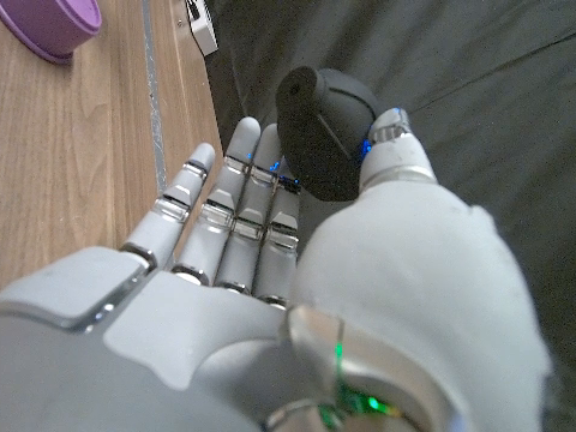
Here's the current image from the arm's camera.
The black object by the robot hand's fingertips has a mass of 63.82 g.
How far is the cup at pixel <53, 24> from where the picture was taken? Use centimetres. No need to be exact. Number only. 17
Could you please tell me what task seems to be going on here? Grasping or holding a black object
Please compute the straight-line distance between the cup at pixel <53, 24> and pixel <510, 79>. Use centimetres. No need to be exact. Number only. 71
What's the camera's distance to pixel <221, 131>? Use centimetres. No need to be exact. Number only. 64
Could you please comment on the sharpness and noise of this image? The image is somewhat grainy and soft, though the main shapes are still clear.
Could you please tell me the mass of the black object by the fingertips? 63.82 g
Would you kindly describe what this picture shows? A white and grey robotic hand holds a rounded black object beside a wooden surface, with dark fabric behind it and part of a purple item in the top left corner.
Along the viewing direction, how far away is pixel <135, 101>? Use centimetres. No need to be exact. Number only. 29
